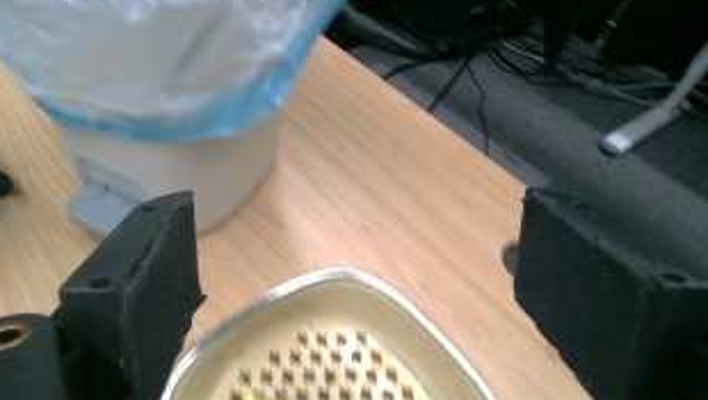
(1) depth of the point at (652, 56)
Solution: Along the camera's viewing axis, the point at (652, 56) is 201.5 cm out.
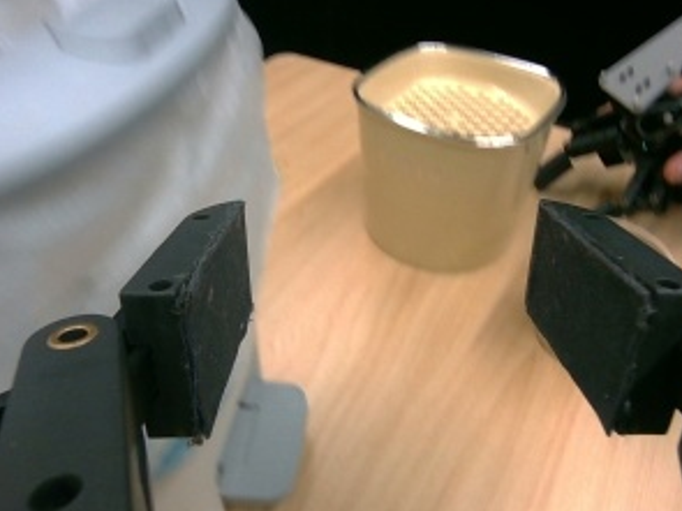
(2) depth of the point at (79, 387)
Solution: Along the camera's viewing axis, the point at (79, 387) is 6.2 cm out.
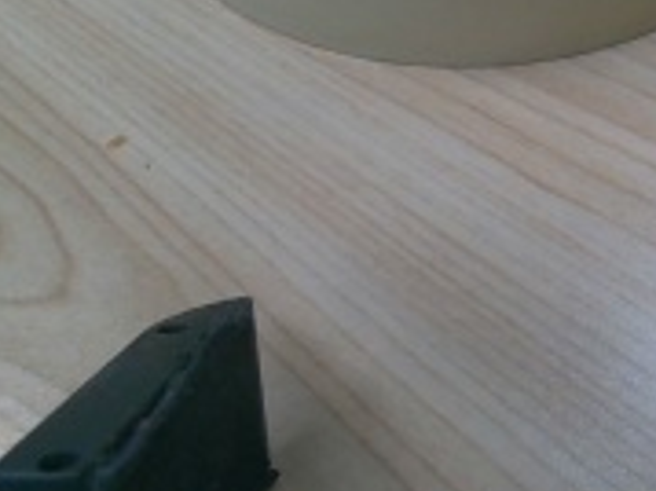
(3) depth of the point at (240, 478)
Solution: Along the camera's viewing axis, the point at (240, 478) is 9.2 cm out.
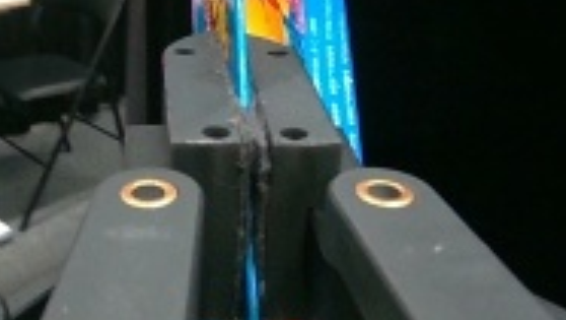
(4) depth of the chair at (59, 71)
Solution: Along the camera's viewing axis, the chair at (59, 71) is 210.8 cm out.
